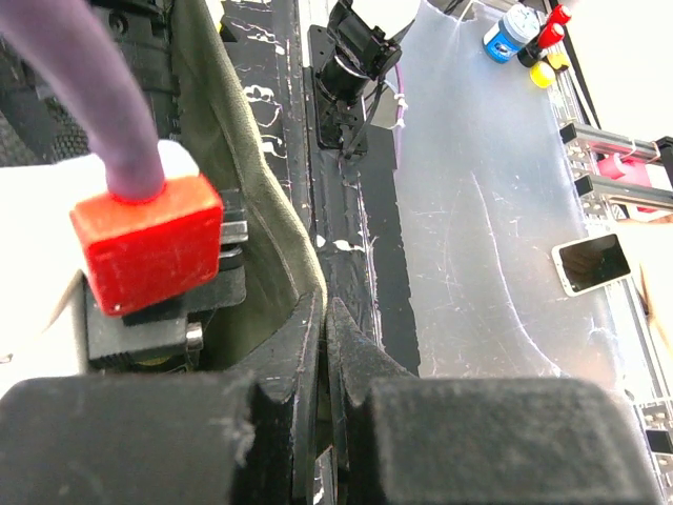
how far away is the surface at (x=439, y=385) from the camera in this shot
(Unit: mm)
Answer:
About 34mm from the camera.
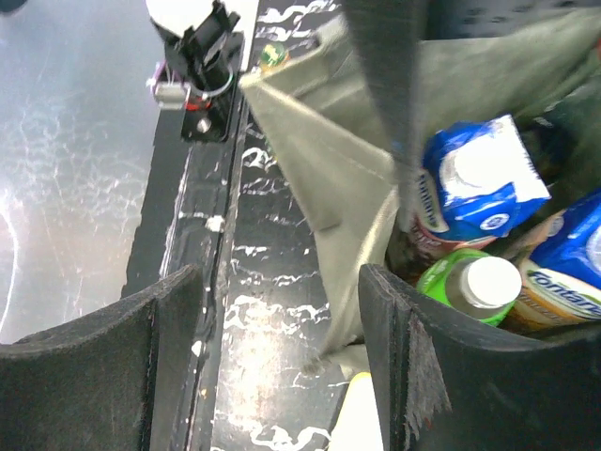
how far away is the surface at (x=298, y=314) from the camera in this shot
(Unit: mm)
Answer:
About 445mm from the camera.
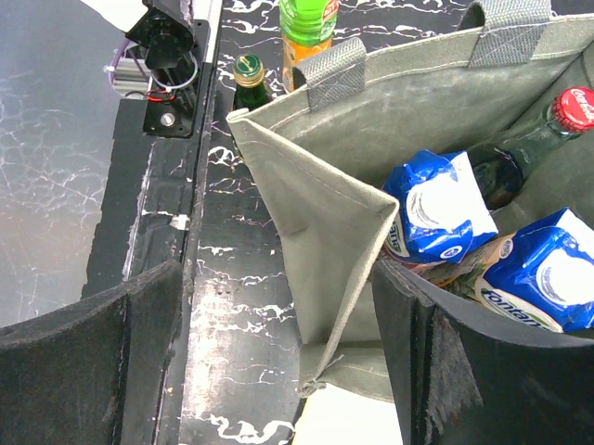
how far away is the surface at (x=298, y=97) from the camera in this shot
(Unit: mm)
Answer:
About 215mm from the camera.
